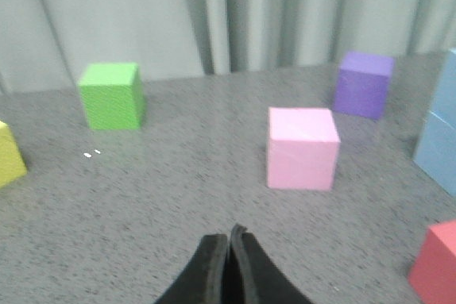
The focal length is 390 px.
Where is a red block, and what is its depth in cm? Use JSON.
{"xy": [445, 277], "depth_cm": 26.2}
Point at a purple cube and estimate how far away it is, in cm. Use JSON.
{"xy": [364, 71], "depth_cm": 47.2}
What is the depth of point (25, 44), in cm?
52.8
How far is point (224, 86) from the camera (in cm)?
57.6
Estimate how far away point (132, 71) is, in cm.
47.7
